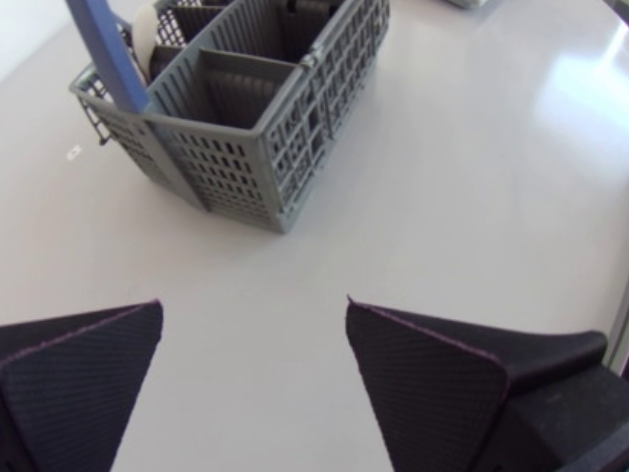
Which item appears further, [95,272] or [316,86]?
[95,272]

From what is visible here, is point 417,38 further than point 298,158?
Yes

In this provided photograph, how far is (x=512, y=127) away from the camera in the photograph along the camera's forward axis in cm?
28.0

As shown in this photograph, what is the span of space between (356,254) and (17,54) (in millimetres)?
686

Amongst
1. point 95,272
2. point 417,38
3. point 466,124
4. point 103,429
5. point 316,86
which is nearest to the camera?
point 103,429

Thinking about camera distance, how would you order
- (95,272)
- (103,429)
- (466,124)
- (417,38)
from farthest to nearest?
1. (417,38)
2. (466,124)
3. (95,272)
4. (103,429)

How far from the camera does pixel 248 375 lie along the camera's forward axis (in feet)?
0.694

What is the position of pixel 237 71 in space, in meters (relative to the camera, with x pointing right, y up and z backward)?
(-0.044, 0.101, -0.191)

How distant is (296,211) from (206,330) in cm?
10.4

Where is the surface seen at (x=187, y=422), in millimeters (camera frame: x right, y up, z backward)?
(-80, -128, -198)

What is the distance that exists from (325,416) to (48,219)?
307mm

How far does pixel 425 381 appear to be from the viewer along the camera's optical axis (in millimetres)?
68

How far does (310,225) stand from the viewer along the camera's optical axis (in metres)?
0.252

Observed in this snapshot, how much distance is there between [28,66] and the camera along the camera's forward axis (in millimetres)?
402

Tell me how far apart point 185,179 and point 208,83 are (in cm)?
6.5

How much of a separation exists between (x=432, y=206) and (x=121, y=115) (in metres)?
0.221

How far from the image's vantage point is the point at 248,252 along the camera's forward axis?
0.245 meters

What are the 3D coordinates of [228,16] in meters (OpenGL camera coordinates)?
(-0.053, 0.149, -0.195)

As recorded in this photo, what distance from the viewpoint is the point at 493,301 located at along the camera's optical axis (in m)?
0.222

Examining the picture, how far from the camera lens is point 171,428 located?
7.72 inches

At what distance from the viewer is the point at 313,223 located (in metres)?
0.252

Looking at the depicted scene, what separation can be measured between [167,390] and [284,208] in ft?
0.488

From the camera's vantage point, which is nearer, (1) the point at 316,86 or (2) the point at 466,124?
(1) the point at 316,86
